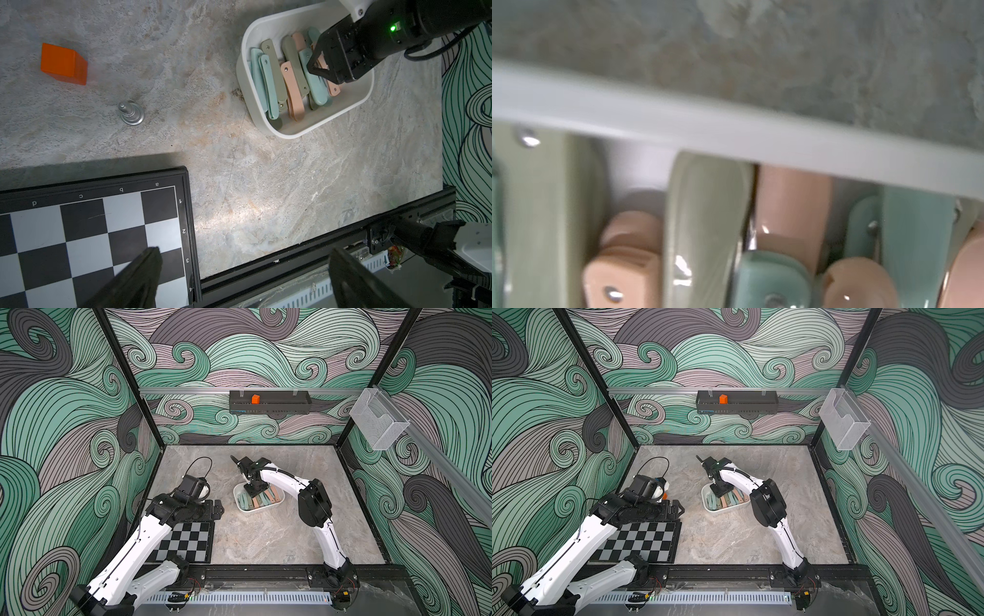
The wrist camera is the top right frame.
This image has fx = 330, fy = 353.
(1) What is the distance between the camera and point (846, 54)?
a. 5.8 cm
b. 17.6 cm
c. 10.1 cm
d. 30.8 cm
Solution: c
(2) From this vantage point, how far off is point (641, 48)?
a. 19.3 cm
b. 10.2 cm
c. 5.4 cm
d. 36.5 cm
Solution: b
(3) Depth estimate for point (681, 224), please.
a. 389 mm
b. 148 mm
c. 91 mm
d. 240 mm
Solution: c
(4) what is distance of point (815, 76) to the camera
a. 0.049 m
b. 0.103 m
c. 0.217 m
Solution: b
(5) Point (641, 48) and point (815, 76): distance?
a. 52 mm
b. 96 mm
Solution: a
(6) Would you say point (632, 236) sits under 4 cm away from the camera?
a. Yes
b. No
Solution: b
